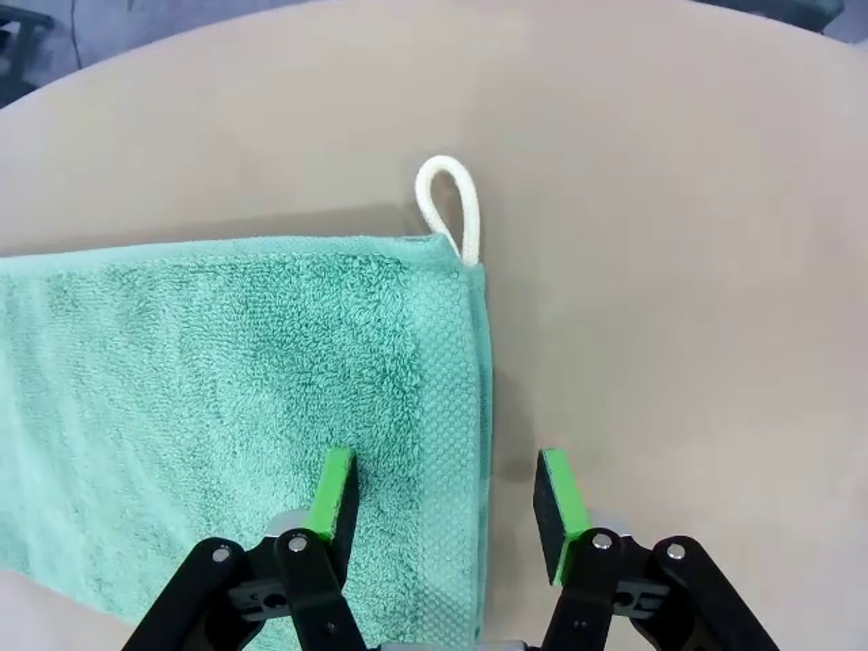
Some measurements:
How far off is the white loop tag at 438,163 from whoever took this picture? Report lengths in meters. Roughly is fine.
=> 0.14 meters.
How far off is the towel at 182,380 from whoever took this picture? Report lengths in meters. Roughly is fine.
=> 0.16 meters.
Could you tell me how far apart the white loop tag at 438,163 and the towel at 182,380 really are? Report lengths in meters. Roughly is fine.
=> 0.12 meters.
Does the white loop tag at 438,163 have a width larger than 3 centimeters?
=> No.
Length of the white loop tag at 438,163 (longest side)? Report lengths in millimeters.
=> 35 millimeters.
